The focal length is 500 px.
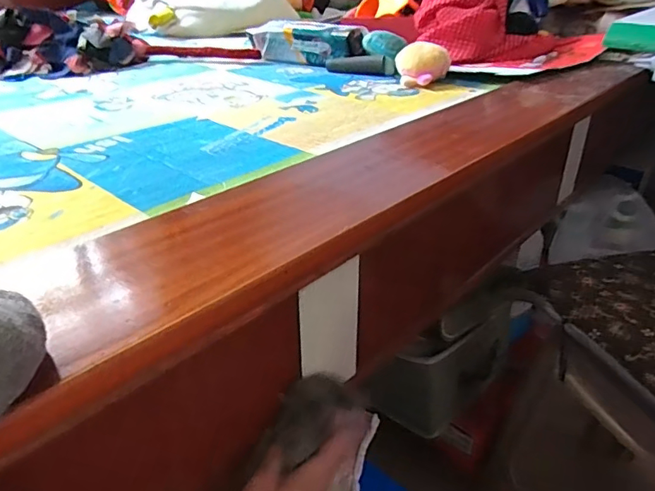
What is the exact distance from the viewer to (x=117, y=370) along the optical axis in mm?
271

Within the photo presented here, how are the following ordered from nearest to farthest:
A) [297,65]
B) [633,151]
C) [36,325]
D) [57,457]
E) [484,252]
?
[36,325] → [57,457] → [484,252] → [297,65] → [633,151]

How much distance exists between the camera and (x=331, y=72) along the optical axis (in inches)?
37.20

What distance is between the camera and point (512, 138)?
0.567 metres

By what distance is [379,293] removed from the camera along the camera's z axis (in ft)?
1.640

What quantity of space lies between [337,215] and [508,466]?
577mm

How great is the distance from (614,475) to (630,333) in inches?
19.01

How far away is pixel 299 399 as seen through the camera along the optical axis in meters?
0.408

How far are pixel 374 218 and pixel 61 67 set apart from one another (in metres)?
0.772

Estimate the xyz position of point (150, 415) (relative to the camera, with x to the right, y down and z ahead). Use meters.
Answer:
(-0.111, 0.107, 0.314)

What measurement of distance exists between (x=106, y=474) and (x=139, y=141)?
403 millimetres

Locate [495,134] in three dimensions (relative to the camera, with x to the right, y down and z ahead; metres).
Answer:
(0.195, -0.130, 0.581)

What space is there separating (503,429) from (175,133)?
0.652 meters

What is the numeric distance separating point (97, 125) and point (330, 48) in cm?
47.6

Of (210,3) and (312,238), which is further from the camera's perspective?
(210,3)

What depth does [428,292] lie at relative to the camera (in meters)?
0.583

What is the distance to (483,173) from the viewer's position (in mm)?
541

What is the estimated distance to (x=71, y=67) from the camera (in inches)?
34.84

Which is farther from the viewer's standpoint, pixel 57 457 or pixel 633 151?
pixel 633 151

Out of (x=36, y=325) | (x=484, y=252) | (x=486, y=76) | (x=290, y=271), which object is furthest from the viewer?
(x=486, y=76)

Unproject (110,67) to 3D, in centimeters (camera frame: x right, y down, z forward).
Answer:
(-39.9, -32.7, 91.8)

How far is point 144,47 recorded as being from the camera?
1013mm

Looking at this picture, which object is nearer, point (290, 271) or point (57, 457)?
point (57, 457)
